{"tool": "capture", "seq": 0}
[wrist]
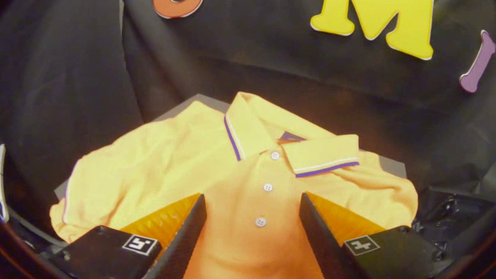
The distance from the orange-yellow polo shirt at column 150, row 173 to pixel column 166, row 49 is 69 cm.
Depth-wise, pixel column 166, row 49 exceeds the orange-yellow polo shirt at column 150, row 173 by 47 cm.
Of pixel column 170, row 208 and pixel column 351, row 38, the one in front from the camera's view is pixel column 170, row 208.
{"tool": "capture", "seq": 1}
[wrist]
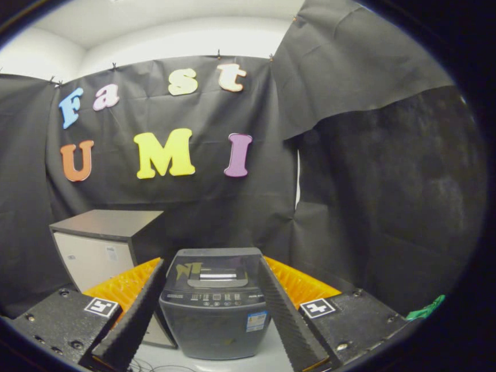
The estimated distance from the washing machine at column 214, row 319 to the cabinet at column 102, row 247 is 44 cm.
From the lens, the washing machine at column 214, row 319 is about 43 cm away.
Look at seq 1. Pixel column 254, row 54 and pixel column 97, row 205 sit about 170 cm from each other.
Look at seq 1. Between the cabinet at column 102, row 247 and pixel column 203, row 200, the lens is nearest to the cabinet at column 102, row 247.
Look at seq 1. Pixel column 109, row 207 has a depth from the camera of 95 cm.
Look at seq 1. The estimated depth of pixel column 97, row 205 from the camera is 93 cm.
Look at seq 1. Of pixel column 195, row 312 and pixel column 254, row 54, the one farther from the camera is pixel column 254, row 54.
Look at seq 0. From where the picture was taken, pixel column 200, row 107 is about 27 cm away.
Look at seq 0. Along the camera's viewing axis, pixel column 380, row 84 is 44 cm out.
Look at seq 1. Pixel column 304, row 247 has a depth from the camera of 98 cm.
